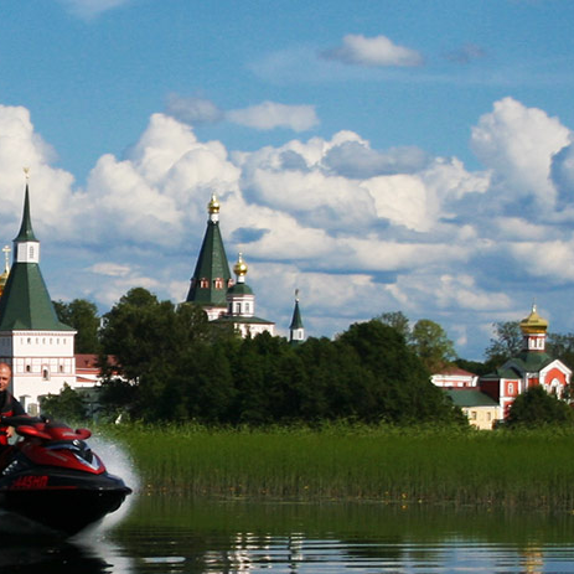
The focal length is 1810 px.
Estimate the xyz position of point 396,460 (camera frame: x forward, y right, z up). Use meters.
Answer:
(34.94, 2.07, -3.31)

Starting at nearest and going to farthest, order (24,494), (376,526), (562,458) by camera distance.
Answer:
1. (24,494)
2. (376,526)
3. (562,458)

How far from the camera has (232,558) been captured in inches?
792

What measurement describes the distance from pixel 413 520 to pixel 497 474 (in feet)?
16.1

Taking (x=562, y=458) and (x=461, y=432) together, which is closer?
(x=562, y=458)

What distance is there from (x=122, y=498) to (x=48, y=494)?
2.96ft

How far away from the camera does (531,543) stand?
23526mm

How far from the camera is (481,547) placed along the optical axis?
2262 cm

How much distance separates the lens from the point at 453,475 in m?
33.7

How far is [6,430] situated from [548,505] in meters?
13.4

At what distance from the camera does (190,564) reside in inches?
762

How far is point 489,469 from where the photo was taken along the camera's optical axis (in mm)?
33619

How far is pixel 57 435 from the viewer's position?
21.3 meters

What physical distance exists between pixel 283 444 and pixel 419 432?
23.3 feet

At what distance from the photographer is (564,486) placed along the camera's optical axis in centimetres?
3236

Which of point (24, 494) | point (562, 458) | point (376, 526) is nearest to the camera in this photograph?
point (24, 494)

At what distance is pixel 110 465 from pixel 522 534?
10895mm

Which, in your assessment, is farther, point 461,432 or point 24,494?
point 461,432

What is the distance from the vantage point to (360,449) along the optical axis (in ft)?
121

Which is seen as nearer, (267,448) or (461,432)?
(267,448)

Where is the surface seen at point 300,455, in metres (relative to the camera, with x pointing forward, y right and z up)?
(36.16, 0.26, -3.34)

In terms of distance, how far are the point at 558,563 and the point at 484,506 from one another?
12.9 m

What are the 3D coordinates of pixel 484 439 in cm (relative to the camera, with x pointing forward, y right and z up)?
(3854, 411, -319)
